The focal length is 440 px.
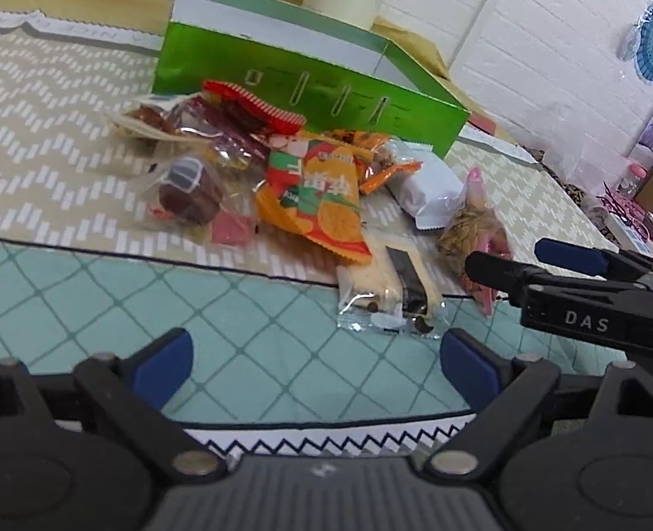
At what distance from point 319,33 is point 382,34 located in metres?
0.366

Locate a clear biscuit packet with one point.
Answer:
[385,289]

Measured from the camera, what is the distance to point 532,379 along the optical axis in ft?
0.281

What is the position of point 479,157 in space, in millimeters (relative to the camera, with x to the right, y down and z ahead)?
(192, -132, 518)

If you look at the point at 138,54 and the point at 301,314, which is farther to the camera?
the point at 138,54

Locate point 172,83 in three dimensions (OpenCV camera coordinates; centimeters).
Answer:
(-11.5, -13.2, 29.2)

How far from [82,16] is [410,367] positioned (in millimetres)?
483

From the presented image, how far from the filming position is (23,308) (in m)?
0.151

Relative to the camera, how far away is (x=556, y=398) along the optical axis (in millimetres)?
84

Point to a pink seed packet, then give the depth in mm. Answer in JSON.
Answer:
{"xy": [474, 224], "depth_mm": 273}

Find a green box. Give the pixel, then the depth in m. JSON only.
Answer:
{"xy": [314, 82], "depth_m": 0.320}

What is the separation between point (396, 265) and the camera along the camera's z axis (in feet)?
0.832

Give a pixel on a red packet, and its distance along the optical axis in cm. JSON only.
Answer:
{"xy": [249, 112], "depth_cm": 25.9}

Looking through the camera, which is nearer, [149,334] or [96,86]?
[149,334]

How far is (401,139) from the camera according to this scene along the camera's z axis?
1.258 ft

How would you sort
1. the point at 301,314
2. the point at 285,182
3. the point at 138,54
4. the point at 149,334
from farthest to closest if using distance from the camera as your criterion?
the point at 138,54 > the point at 285,182 > the point at 301,314 > the point at 149,334

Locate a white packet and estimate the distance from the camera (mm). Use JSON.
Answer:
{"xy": [426, 195], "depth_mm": 317}

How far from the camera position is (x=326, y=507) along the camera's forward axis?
2.10 inches

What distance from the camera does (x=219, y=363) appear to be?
0.586 feet

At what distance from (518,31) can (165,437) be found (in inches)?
42.46

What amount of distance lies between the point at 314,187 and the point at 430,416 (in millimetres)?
141

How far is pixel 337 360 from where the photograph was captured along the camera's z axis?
0.206 meters

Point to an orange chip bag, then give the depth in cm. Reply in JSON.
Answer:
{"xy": [320, 200], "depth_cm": 25.2}
